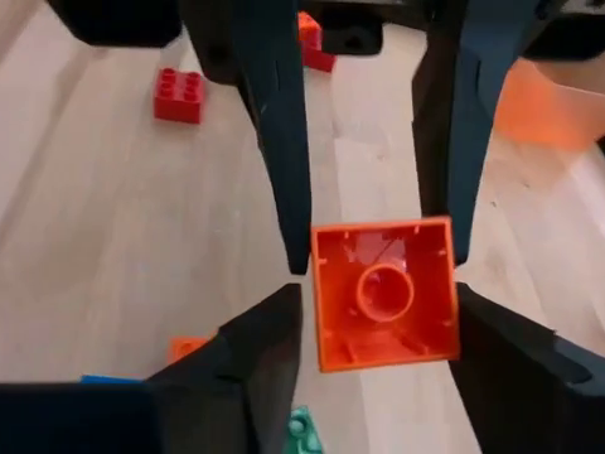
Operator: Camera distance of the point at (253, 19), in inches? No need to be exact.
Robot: It's 4 in away.
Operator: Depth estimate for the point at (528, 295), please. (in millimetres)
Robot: Somewhere near 277 mm.
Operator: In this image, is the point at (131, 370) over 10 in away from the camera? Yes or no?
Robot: no
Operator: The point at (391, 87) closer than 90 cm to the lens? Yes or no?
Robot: yes
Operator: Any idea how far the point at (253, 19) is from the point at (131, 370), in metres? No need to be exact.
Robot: The distance is about 0.17 m.
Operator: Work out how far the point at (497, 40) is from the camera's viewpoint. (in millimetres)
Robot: About 97 mm.
